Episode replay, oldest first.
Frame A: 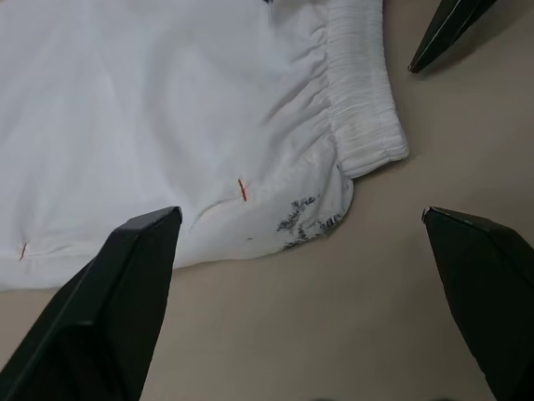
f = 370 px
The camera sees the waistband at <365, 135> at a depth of 15 cm.
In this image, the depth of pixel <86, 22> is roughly 27 cm.
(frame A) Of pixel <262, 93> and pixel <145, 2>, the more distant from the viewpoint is pixel <145, 2>.
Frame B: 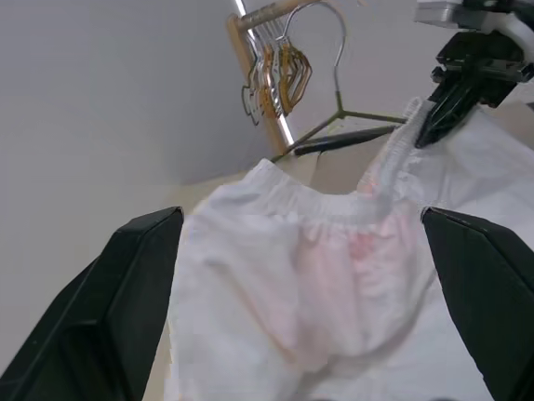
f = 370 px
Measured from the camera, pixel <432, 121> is 32 cm away.
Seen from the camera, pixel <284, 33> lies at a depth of 78 cm.
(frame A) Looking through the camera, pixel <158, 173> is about 19 cm away.
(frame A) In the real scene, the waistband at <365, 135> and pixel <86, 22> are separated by 23 cm, point to point.
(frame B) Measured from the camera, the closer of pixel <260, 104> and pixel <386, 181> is pixel <386, 181>.
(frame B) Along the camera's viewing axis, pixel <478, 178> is 32 cm out.
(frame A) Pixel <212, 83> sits 20 cm from the camera.
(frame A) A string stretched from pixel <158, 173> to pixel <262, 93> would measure 7 cm.
